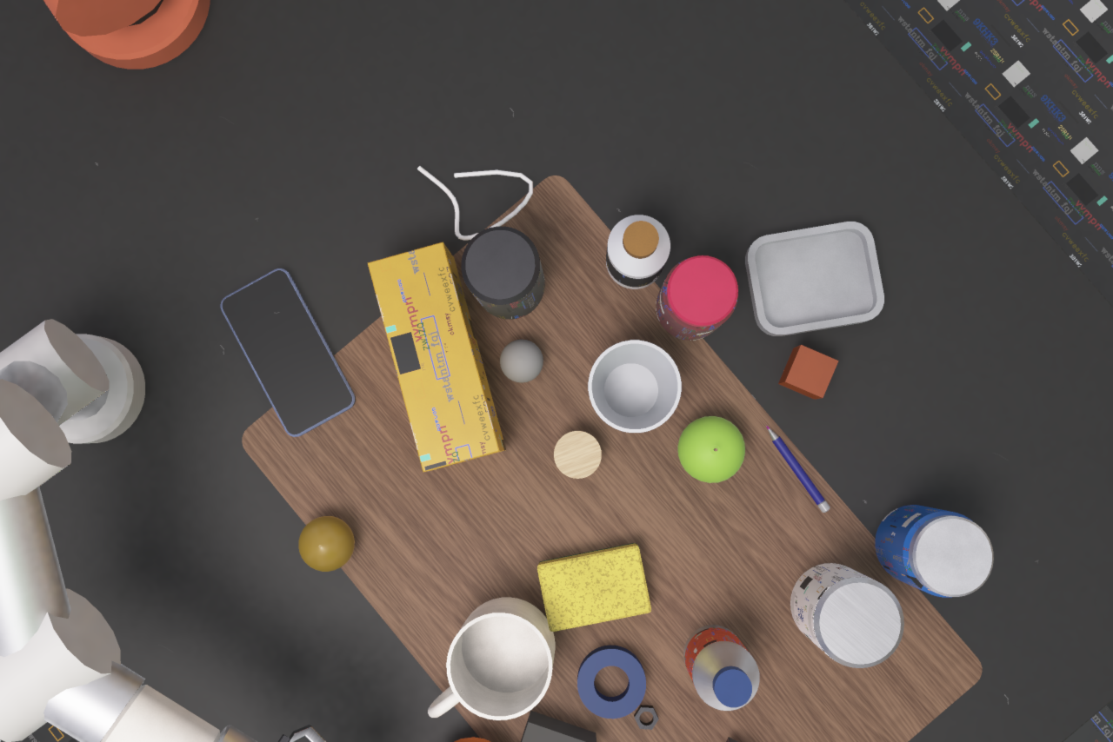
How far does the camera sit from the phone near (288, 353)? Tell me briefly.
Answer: It's 102.7 cm away.
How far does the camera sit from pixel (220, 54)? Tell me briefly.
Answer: It's 105.6 cm away.
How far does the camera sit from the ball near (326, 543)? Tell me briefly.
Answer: It's 97.5 cm away.
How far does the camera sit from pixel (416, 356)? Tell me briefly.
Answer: It's 94.9 cm away.
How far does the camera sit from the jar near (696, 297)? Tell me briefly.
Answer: It's 91.1 cm away.
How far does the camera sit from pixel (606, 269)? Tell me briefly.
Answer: It's 103.3 cm away.
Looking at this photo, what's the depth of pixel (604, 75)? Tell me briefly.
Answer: Approximately 104.5 cm.
